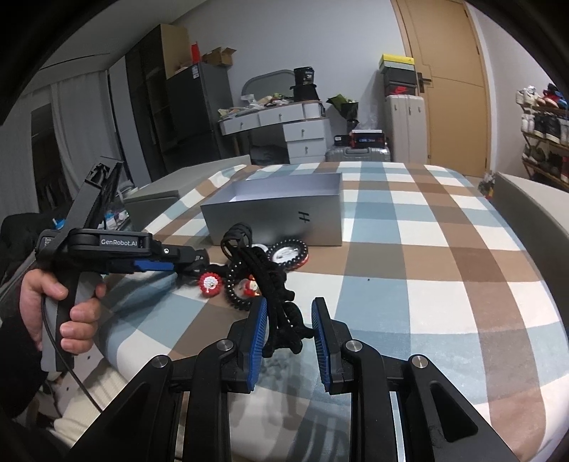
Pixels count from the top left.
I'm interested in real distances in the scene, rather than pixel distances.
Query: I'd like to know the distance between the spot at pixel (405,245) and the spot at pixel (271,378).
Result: 20.4 cm
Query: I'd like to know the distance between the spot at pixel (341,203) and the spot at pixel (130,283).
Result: 31.6 cm
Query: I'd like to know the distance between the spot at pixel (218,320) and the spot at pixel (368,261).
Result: 16.3 cm
